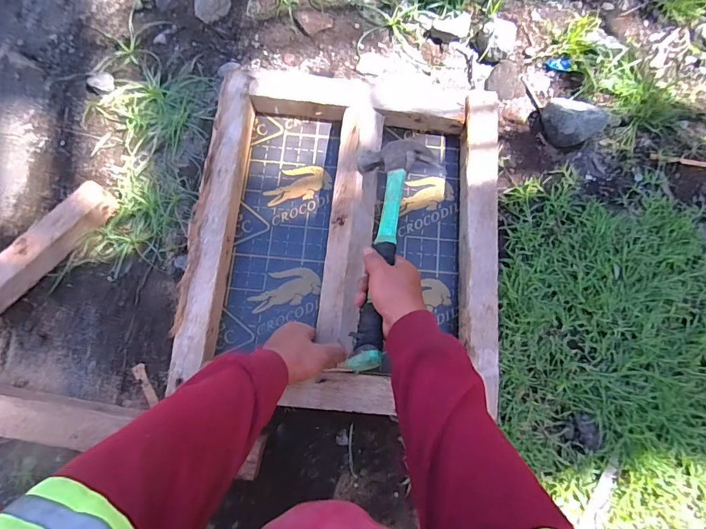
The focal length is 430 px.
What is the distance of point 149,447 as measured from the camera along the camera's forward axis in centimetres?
28.5

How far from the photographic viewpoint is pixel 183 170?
73.0 cm

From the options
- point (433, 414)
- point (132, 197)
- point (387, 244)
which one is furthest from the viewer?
point (132, 197)

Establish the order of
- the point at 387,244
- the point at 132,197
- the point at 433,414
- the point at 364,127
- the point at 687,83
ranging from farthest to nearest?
1. the point at 687,83
2. the point at 132,197
3. the point at 364,127
4. the point at 387,244
5. the point at 433,414

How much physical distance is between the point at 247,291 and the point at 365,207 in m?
0.214

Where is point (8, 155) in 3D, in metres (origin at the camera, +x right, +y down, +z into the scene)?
(-0.588, -0.186, 0.742)

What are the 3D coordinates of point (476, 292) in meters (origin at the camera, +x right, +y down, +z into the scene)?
(0.177, 0.040, 0.611)

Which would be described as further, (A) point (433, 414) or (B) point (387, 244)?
(B) point (387, 244)

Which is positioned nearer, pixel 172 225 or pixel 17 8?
pixel 172 225

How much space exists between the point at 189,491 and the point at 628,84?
0.921 metres

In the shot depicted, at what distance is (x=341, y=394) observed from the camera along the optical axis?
0.572m

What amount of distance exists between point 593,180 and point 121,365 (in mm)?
843

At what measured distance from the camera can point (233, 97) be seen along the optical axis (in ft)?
2.161

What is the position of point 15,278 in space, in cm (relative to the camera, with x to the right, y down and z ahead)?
(-49.7, 2.1, 64.0)

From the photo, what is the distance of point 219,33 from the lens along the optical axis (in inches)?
32.11

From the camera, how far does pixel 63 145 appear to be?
30.08 inches

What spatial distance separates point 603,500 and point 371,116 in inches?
25.61

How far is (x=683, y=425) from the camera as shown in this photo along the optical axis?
63.7cm

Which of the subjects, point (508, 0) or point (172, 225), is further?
point (508, 0)

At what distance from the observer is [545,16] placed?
839 millimetres

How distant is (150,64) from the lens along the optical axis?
79.2cm

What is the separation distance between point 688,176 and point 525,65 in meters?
0.355

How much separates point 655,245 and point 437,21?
563 mm
